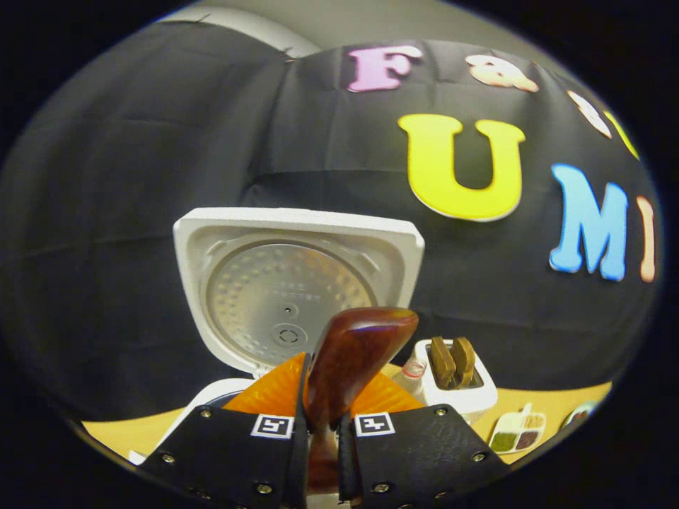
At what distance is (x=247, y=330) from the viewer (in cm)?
19.9

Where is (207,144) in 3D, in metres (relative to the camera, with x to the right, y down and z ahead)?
(-0.448, -0.441, 0.610)

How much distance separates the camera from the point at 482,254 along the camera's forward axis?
0.45 metres

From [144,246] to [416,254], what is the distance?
0.76 m

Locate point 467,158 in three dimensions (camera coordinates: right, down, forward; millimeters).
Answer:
(310, -259, 436)

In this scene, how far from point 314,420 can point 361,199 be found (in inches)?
21.32

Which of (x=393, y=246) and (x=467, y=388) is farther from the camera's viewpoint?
(x=467, y=388)

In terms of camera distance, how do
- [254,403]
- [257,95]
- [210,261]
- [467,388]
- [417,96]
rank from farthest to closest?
[257,95]
[417,96]
[467,388]
[210,261]
[254,403]

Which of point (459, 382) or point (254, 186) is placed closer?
point (459, 382)

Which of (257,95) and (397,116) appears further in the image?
(257,95)

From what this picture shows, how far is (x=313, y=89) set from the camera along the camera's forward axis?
2.093ft

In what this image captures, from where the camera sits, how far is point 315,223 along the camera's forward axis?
16.3 cm

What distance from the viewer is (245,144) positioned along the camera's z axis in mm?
734

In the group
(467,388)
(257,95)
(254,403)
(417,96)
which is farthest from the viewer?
(257,95)

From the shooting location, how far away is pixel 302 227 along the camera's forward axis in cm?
16.3

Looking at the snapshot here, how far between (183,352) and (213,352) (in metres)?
0.73

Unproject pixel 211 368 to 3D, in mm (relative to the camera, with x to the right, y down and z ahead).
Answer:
(-551, 573, 770)

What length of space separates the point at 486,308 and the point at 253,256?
0.53 metres

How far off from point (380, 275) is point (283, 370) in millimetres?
111

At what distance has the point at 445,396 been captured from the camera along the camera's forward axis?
0.22m

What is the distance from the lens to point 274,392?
8.7 centimetres

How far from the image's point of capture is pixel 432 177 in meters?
0.47

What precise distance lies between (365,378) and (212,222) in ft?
0.52
